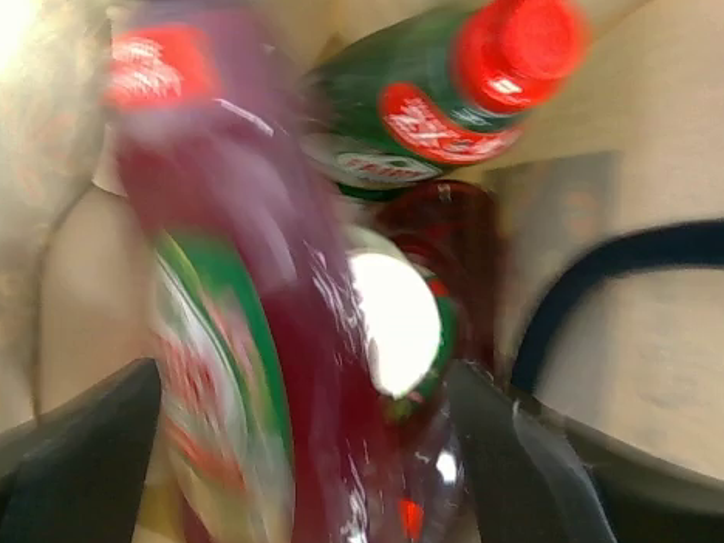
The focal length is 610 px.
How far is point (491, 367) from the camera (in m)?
0.26
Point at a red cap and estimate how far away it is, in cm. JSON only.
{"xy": [523, 47], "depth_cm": 15.2}
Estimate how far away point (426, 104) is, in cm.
18.4
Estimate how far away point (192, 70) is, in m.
0.13
